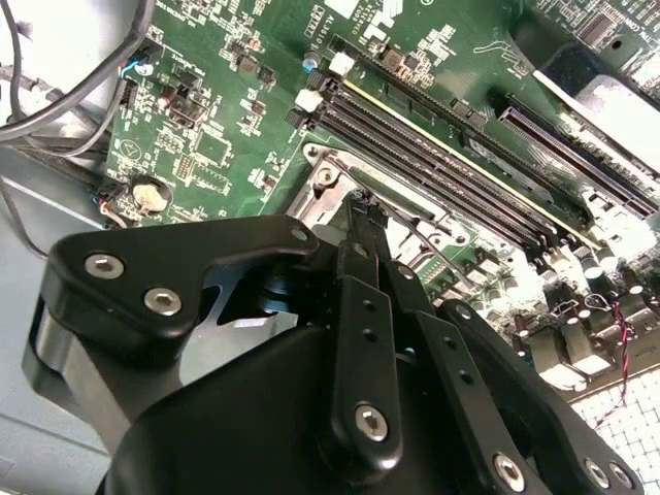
From the lens, point column 384, row 301 is about 9.7 cm away.
Measured point to point, point column 384, row 301 and point column 361, row 262 are 2.3 cm apart.
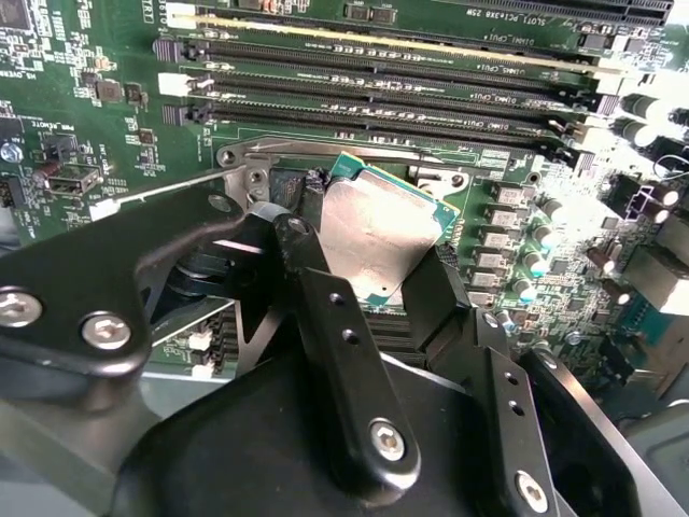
From the lens, point column 79, row 77 is about 15.6 cm away.
Measured point to point, point column 536, row 434 and point column 463, row 150 are 11.8 cm apart.
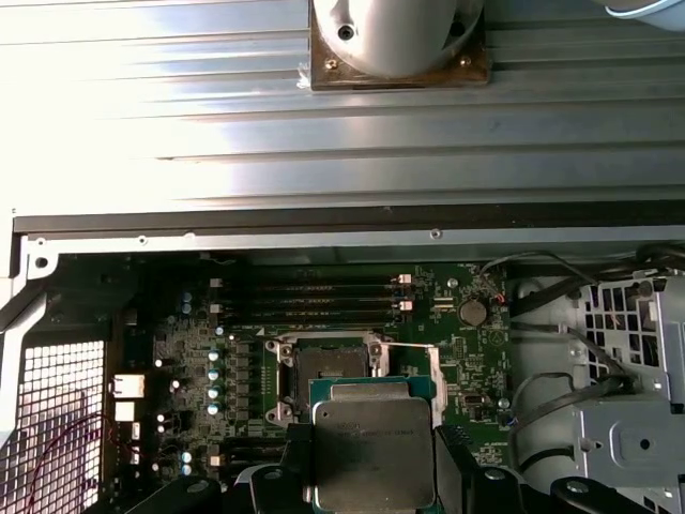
From the lens, point column 56, row 32 is about 39.5 cm away.
Measured point to point, point column 292, row 245 and point column 257, row 440 are 20.3 cm apart.
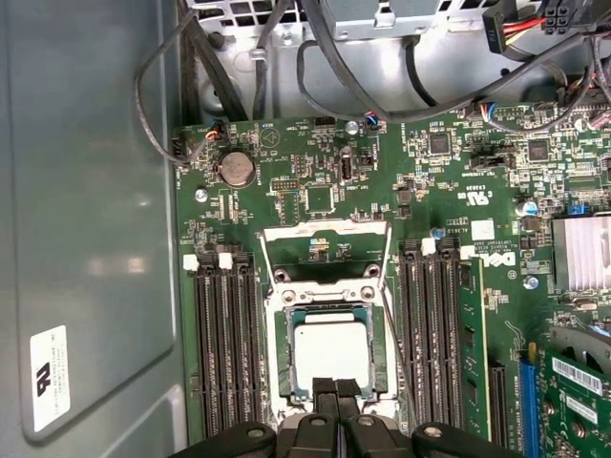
From the lens, point column 86, row 73 is about 15.3 cm away.
Measured point to point, point column 102, row 247 and point column 314, row 441 are 11.8 cm apart.
